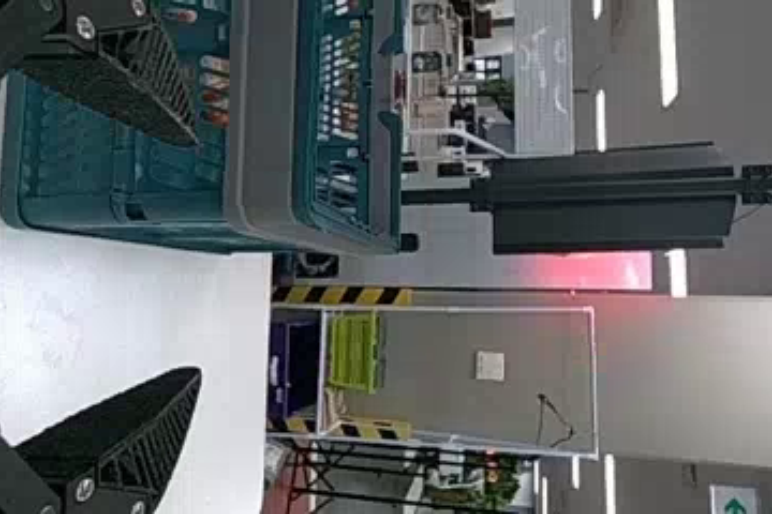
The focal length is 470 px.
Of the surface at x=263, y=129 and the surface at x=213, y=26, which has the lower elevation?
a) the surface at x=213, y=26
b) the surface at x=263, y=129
a
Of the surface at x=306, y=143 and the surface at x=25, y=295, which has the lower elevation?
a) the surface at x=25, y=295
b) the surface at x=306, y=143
a
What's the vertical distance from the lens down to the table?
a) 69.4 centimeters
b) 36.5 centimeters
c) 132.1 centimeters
b
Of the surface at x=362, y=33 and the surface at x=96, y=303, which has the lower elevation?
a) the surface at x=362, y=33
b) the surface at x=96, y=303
b
